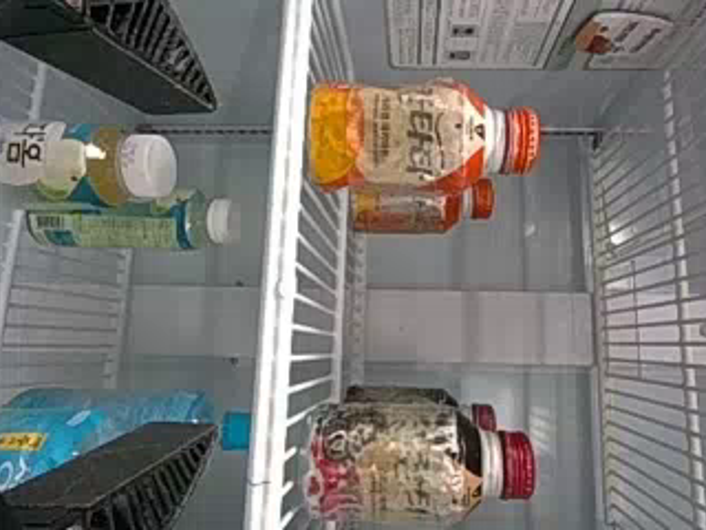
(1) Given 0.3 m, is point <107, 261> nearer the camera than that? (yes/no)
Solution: no
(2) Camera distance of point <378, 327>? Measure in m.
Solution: approx. 0.576 m
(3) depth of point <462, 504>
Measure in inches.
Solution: approx. 10.3 in
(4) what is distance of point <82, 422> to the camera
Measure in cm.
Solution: approx. 29.8 cm
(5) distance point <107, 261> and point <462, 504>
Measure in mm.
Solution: approx. 510 mm
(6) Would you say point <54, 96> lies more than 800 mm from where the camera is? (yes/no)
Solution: no
